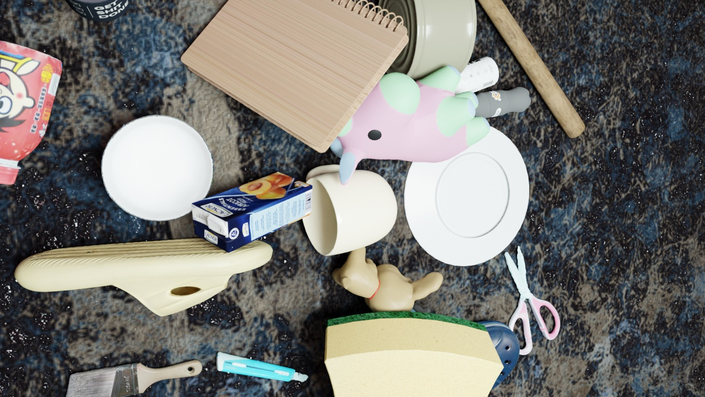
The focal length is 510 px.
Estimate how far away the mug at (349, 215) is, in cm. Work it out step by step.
Edges: (302, 219), (396, 219)
Real span ≈ 11.8 cm
Apparent span = 396 - 302 = 94 px
Distance = focal length · real span / apparent span = 510 · 11.8 / 94 = 64.0 cm
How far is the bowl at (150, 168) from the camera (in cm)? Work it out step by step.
Edges: (101, 168), (213, 168)
Real span ≈ 12.5 cm
Apparent span = 213 - 101 = 112 px
Distance = focal length · real span / apparent span = 510 · 12.5 / 112 = 56.9 cm
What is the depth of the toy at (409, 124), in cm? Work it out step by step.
Edges: (333, 151), (484, 117)
Real span ≈ 19.0 cm
Apparent span = √((484 - 333)² + (151 - 117)²) = 155 px
Distance = focal length · real span / apparent span = 510 · 19.0 / 155 = 62.5 cm
